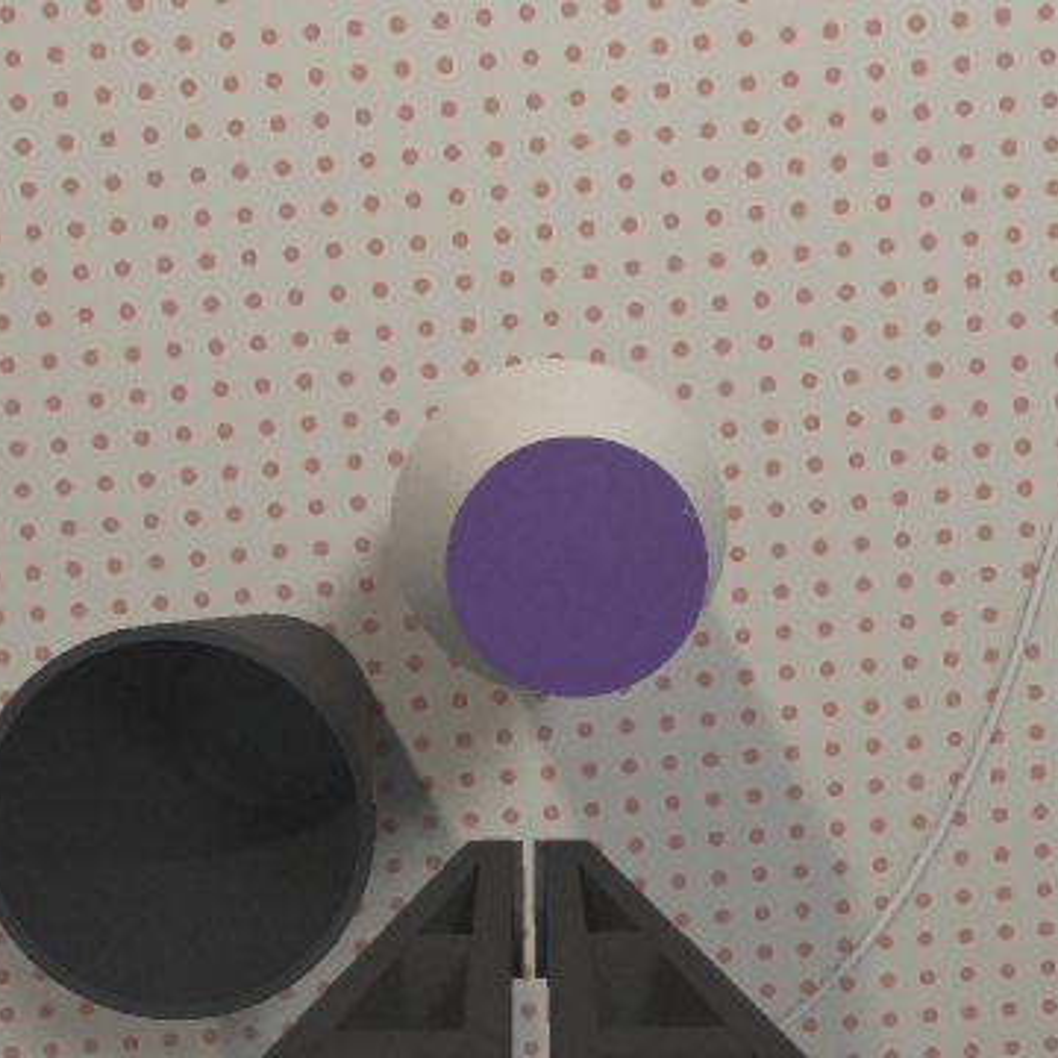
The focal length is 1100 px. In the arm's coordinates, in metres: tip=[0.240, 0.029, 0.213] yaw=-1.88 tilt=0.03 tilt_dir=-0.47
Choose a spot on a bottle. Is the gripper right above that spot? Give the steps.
Bottle: pixel (559, 527)
Going straight down, the gripper lands at: (521, 604)
Error right in the image ≈ 0.004 m
Error up in the image ≈ 0.036 m
Image right, in the arm's axes = (cos(yaw), sin(yaw)) = (cos(-1.88), sin(-1.88)) = (-0.304, -0.953)
Image up, in the arm's axes = (-sin(yaw), cos(yaw)) = (0.953, -0.304)
Move = error right × image right + error up × image up = 0.004 × (-0.304, -0.953) + 0.036 × (0.953, -0.304) = (0.033, -0.015) m
Goal = tip + move = (0.240, 0.029) + (0.033, -0.015) = (0.273, 0.014) m
Length of the move = √(0.033² + (-0.015)²) = 0.036 m
Lined up (within 0.02 m)? 0.036 ≥ 0.02, so no
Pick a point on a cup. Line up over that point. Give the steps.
Cup: pixel (180, 812)
Going straight down, the gripper lands at: (521, 604)
Error right in the image ≈ -0.087 m
Error up in the image ≈ -0.049 m
Image right, in the arm's axes = (cos(yaw), sin(yaw)) = (cos(-1.88), sin(-1.88)) = (-0.304, -0.953)
Image up, in the arm's axes = (-sin(yaw), cos(yaw)) = (0.953, -0.304)
Move = error right × image right + error up × image up = -0.087 × (-0.304, -0.953) + (-0.049) × (0.953, -0.304) = (-0.020, 0.098) m
Goal = tip + move = (0.240, 0.029) + (-0.020, 0.098) = (0.220, 0.127) m
Length of the move = √((-0.020)² + 0.098²) = 0.100 m
Lined up before moving (within 0.02 m)? 0.100 ≥ 0.02, so no
